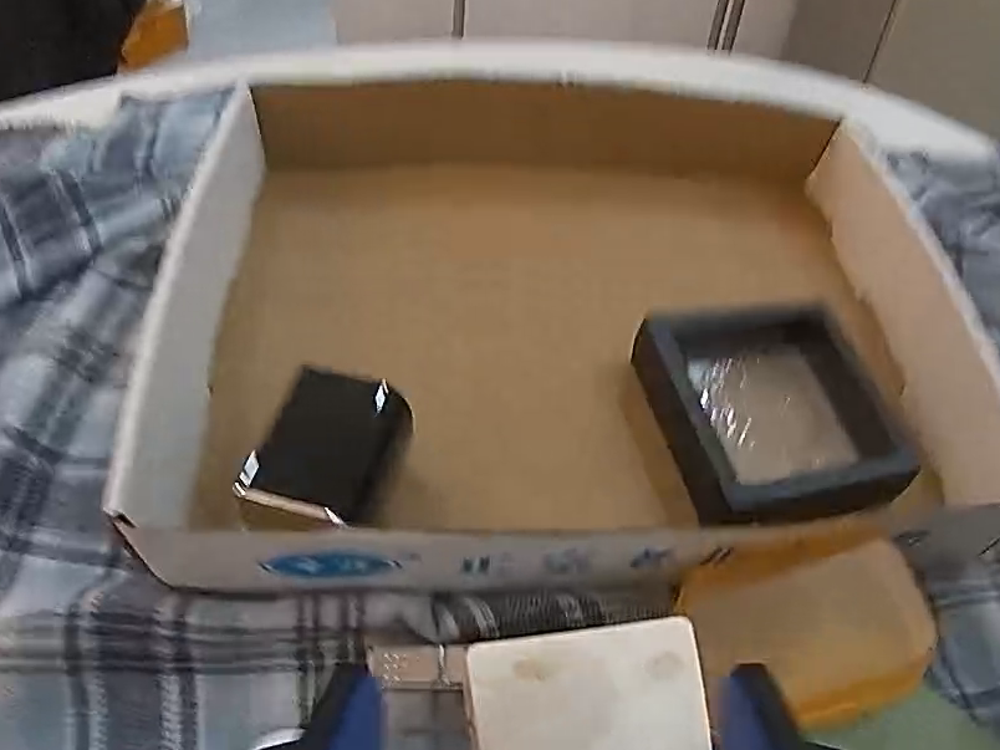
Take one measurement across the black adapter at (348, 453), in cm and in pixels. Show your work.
Physical size ≈ 3.2 cm
Edge pixels: (271, 422), (394, 472)
Apparent size = √((394 - 271)² + (472 - 422)²) = 133 px
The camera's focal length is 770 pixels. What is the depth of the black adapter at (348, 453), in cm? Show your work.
Depth = focal length × physical size / apparent size = 770 × 3.2 / 133 = 18.5 cm
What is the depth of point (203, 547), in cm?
15.4
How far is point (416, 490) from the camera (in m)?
0.20
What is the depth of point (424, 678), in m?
0.18
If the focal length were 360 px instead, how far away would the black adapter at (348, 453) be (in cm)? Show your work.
Depth = focal length × physical size / apparent size = 360 × 3.2 / 133 = 8.7 cm
